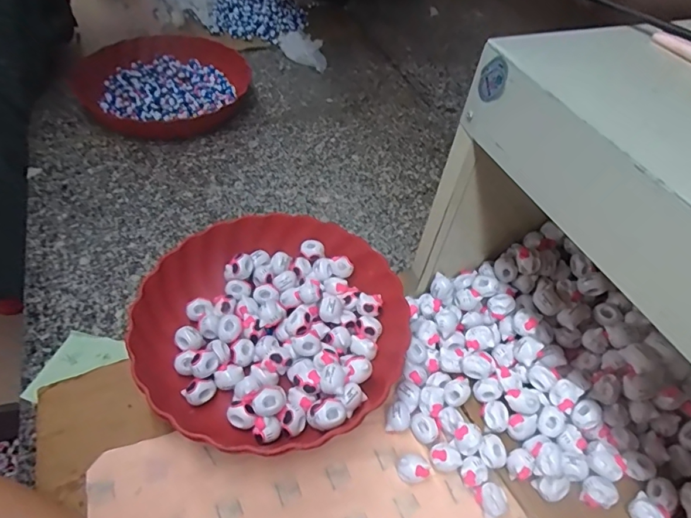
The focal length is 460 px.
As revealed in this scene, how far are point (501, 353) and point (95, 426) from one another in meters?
0.359

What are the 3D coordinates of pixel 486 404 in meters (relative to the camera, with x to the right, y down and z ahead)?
(0.123, 0.126, 0.404)

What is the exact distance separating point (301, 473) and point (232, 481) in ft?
0.182

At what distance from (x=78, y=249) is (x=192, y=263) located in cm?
15.2

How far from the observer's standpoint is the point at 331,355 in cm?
40.4

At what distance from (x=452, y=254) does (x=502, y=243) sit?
5.8 centimetres

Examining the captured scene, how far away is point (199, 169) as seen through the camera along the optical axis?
24.03 inches

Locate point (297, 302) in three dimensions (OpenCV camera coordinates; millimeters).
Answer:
(-47, 42, 457)

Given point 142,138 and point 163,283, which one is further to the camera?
point 142,138

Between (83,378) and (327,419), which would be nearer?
(327,419)

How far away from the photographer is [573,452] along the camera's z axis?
0.380 meters

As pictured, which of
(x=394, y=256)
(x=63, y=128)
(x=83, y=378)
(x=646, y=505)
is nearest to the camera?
(x=646, y=505)

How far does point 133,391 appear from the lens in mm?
408

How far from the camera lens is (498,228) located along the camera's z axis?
44.5 centimetres

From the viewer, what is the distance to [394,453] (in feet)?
1.291

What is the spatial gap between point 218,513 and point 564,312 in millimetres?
341

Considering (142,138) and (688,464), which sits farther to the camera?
(142,138)

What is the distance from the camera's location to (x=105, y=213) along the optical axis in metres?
0.542

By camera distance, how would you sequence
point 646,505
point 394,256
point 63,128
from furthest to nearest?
point 63,128, point 394,256, point 646,505

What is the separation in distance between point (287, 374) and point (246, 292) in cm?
9.9

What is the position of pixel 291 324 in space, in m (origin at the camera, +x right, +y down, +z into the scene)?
(-0.049, 0.060, 0.423)

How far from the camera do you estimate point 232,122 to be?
2.223 ft

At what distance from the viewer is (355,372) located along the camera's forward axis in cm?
39.5
